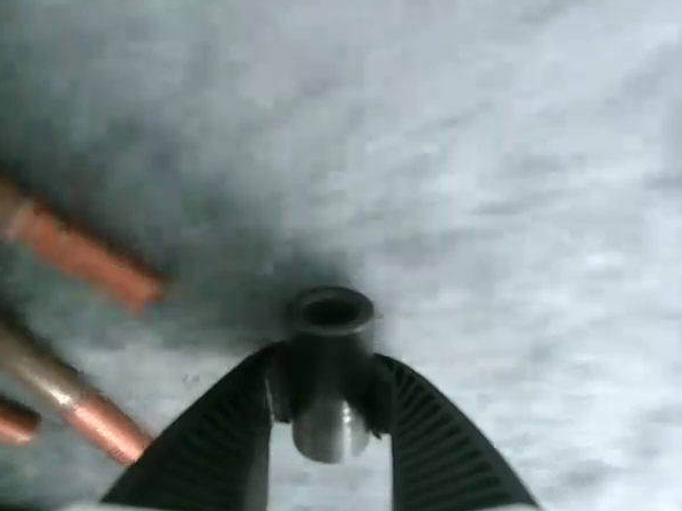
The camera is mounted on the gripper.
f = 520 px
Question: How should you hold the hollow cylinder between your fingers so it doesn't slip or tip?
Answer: Grip its sides firmly and evenly

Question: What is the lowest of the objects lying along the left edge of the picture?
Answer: The end of a copper-coloured rod or tube

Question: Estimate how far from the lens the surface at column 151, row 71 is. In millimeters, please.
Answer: Somewhere near 92 mm.

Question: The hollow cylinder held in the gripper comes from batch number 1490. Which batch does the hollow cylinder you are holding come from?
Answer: It comes from batch number 1490.

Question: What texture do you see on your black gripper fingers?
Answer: Parallel ridges

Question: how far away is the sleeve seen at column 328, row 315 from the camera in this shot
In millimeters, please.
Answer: I'd estimate 112 mm.

